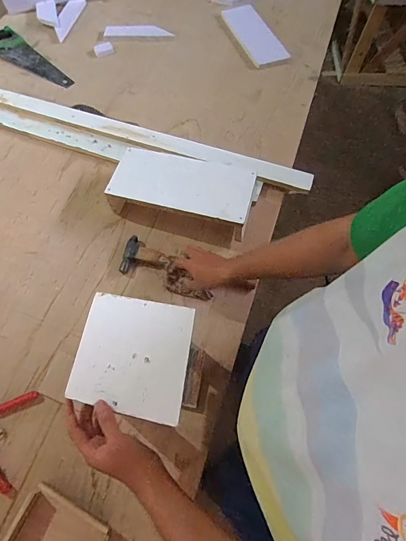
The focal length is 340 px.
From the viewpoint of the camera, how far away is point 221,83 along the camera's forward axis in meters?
0.979

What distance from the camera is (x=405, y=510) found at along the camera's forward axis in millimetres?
236

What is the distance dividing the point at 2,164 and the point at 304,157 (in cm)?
89.4

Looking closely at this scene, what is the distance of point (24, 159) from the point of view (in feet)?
2.920

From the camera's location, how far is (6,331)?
28.57 inches

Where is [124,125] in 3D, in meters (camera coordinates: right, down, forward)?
(-0.224, -0.413, 0.901)

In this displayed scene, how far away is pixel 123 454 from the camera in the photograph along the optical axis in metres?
0.460

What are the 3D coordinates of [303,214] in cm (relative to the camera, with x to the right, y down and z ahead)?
(24.6, -14.6, 86.4)

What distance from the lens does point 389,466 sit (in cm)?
25.5

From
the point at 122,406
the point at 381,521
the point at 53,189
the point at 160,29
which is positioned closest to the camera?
the point at 381,521

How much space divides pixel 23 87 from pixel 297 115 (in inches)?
35.12

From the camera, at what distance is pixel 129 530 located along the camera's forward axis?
2.085 ft

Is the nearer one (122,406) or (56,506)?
(122,406)

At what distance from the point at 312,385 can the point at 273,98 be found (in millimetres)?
896

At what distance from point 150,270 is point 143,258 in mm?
32

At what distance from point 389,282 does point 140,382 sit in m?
0.343

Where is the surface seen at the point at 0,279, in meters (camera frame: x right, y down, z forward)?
(-0.471, 0.017, 0.768)

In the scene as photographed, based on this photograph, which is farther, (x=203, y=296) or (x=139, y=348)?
(x=203, y=296)

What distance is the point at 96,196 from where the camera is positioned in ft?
2.799

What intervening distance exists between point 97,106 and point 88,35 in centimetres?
37.9

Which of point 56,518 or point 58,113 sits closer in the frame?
point 56,518

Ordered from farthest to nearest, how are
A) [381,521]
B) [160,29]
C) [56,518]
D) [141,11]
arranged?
[141,11] → [160,29] → [56,518] → [381,521]

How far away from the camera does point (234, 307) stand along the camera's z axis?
778 mm
